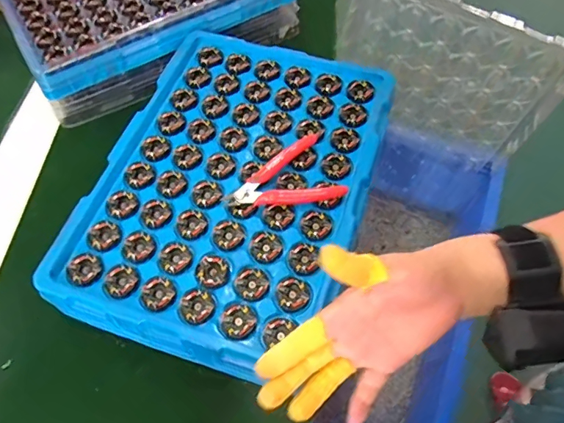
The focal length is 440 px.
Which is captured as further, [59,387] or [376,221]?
[376,221]

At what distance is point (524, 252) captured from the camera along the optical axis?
300 millimetres

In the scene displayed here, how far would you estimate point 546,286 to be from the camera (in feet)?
0.98

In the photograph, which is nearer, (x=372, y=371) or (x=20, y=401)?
(x=372, y=371)

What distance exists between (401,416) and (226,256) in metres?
0.38

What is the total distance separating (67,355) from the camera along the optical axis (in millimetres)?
442

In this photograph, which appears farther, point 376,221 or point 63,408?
point 376,221

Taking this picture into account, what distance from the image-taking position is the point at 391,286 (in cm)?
28.5

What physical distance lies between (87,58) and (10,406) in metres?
0.39

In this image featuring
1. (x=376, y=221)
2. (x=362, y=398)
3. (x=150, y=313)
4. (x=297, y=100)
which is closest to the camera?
(x=362, y=398)

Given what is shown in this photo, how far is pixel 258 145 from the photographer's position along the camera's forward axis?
490 millimetres

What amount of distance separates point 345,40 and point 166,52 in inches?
9.16

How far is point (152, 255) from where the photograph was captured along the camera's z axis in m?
0.43

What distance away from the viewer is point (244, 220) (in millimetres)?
446

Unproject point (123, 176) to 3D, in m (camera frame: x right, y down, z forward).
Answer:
(-0.170, -0.037, 0.471)

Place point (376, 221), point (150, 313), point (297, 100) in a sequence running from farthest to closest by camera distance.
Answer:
point (376, 221)
point (297, 100)
point (150, 313)

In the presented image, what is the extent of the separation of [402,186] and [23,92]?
594mm

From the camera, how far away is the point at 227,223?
0.44 metres

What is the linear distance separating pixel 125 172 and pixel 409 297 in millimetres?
326

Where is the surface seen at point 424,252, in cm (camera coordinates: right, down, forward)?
(10.4, 3.0, 32.1)

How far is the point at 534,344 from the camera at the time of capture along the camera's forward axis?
275mm

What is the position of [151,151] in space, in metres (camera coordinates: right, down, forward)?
(-0.145, -0.066, 0.488)

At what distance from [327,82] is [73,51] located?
31.7 cm
